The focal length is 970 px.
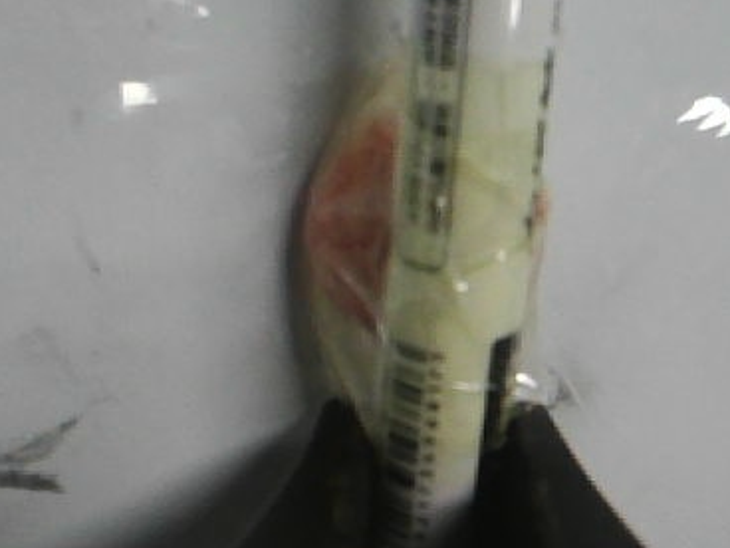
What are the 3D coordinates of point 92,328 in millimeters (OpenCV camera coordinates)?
(-32, 6, 121)

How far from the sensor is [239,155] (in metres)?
0.118

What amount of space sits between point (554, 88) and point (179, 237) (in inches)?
2.04

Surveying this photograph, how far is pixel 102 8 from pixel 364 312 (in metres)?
0.044

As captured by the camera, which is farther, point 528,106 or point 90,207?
point 90,207

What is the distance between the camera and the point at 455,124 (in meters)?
0.095

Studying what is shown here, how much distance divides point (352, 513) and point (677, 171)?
74mm

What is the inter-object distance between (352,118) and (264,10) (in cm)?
1.6

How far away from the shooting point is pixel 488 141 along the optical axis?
9.5cm

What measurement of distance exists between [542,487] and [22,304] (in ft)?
0.208

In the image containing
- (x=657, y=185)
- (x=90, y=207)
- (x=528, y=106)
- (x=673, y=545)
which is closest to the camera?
(x=528, y=106)

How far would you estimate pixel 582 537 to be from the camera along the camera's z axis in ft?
0.279

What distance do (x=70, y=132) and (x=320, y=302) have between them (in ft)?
0.113

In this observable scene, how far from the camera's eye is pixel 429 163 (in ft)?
0.319

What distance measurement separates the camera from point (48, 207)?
4.51 inches

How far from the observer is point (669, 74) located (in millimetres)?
131

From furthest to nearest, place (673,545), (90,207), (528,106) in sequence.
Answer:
(673,545) > (90,207) > (528,106)

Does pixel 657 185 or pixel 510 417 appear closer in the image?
pixel 510 417

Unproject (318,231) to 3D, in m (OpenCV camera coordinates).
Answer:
(-0.005, -0.005, 0.116)

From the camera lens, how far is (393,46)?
0.378 feet

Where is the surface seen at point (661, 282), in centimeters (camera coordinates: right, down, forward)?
(4.3, 0.1, 14.1)

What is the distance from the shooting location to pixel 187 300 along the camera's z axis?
122mm
